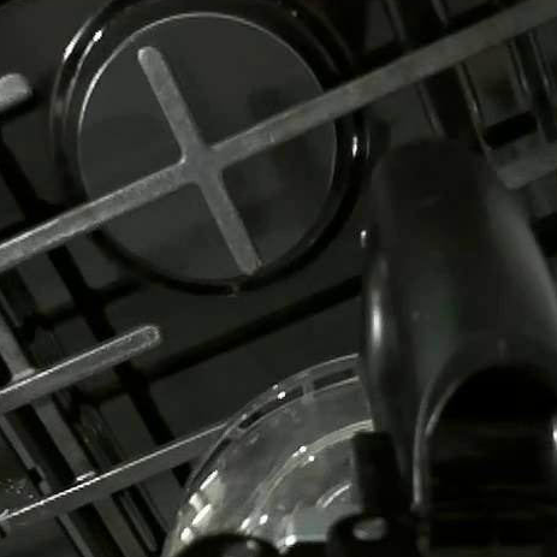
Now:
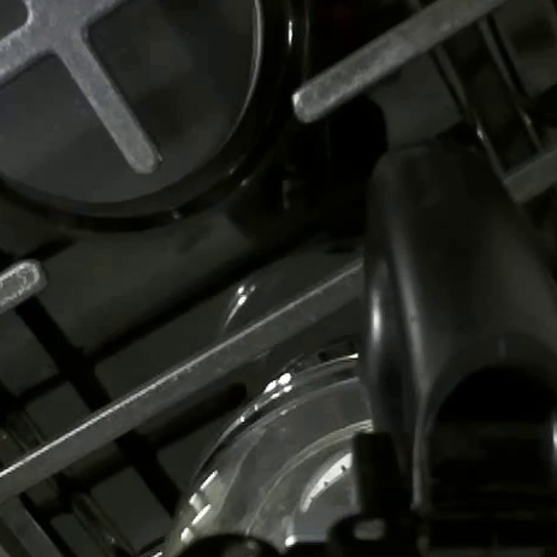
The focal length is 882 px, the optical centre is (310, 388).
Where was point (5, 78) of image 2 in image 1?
[158, 198]
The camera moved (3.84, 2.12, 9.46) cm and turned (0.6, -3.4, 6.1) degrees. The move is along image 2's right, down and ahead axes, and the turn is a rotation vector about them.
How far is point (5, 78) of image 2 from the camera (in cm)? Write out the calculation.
Same point in image 1: (158, 198)
Lens distortion: small
With the camera's turn undone = (158, 198) rotated by (-0.6, 3.4, -6.1) degrees = (193, 224)
Disparity in x = 193 - 5 = 188 px
Pixels from centre = 193 - 310 = -117 px
Depth = (focal length * move right - pixels from centre * move ahead) / disparity = (882 * 3.84 - (-117) * 9.46) / 188 = (3386.88 - (-1106.82)) / 188 = 4493.7 / 188 = 23.9 cm
